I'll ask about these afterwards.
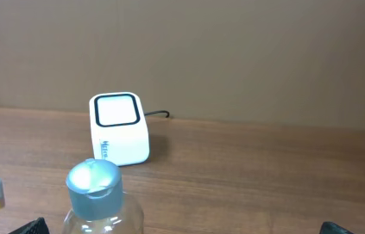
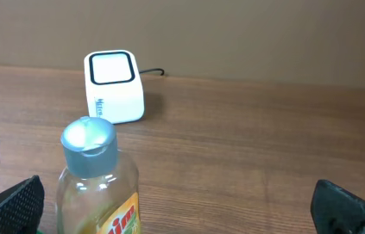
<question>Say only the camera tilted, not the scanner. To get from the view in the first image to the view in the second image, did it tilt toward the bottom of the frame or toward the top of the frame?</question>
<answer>Toward the bottom of the frame.</answer>
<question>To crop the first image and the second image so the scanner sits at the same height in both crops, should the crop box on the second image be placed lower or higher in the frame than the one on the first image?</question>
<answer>Higher.</answer>
